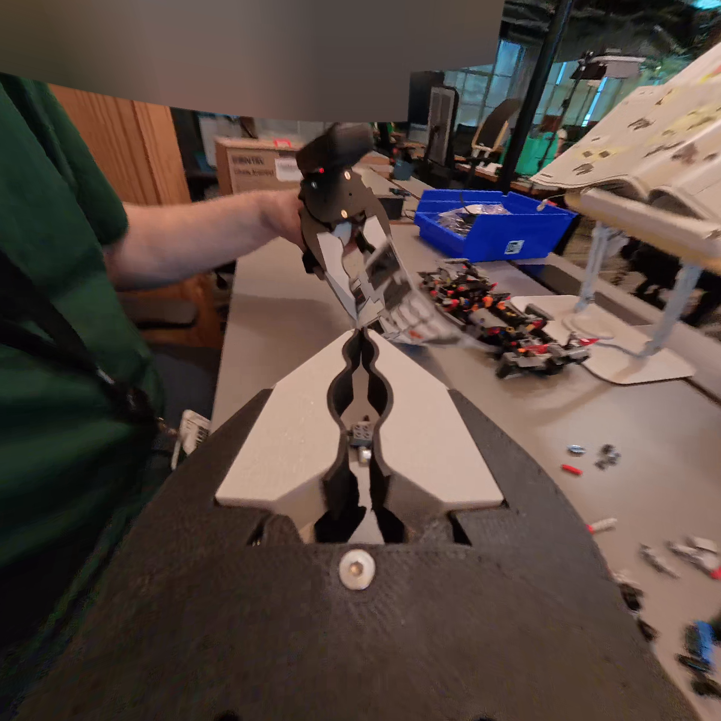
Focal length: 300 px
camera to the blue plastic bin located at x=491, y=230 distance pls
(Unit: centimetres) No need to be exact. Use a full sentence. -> The depth of the blue plastic bin located at x=491, y=230 is 62cm.
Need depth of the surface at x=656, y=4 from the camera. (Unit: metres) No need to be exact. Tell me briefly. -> From the lens, the surface at x=656, y=4 is about 4.52m away.
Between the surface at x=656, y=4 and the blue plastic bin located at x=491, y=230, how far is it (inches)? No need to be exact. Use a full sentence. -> The segment joining the blue plastic bin located at x=491, y=230 and the surface at x=656, y=4 has a length of 300in.
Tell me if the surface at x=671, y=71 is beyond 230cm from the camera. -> Yes.
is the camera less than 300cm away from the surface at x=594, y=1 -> No.
